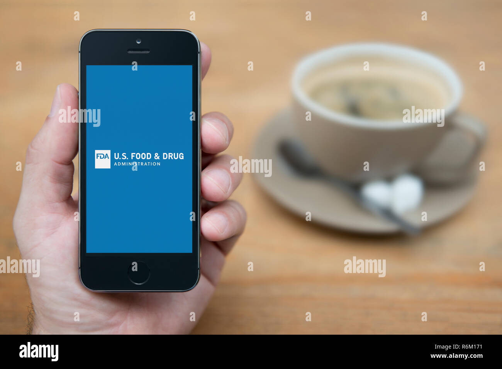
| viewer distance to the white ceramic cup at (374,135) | 45.2 cm |
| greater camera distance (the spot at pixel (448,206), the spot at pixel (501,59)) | the spot at pixel (501,59) |
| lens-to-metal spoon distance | 50.4 cm |
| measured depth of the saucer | 48.2 cm |
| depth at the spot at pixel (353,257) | 45.5 cm |
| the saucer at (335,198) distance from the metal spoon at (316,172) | 3.0 cm |
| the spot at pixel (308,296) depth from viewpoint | 43.6 cm |
